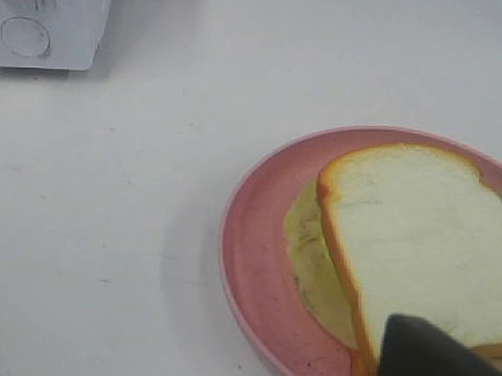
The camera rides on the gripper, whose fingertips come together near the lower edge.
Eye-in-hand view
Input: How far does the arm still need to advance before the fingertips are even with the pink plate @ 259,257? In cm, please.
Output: 27.3cm.
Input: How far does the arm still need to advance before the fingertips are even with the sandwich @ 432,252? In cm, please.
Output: 22.7cm.
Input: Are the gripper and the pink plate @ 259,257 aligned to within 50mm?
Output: no
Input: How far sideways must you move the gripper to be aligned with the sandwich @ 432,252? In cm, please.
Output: About 13.9cm right.
